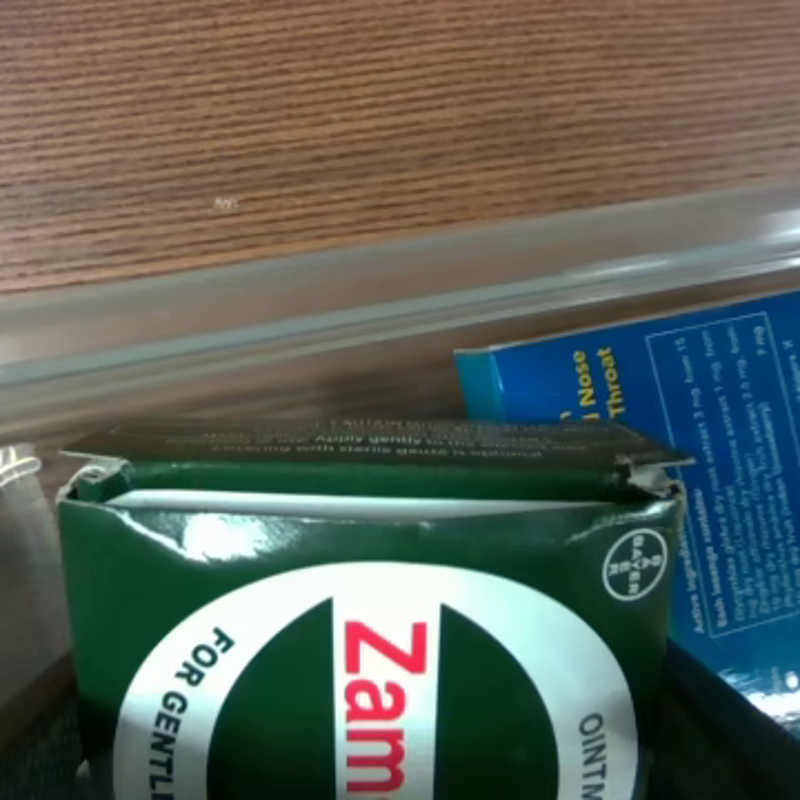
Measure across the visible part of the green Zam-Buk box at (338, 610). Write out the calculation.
Actual size ≈ 5.6 cm
Edge pixels: (72, 610), (665, 610)
Size in the image = 665 - 72 = 593 px
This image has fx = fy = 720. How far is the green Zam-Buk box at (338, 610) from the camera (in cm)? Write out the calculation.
Depth = focal length * actual size / size in the image = 720 * 5.6 / 593 = 6.8 cm
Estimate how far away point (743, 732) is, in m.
0.064
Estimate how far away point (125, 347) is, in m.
0.146
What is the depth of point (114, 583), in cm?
6.5
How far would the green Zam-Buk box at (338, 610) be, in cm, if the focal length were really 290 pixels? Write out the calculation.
Depth = focal length * actual size / size in the image = 290 * 5.6 / 593 = 2.7 cm
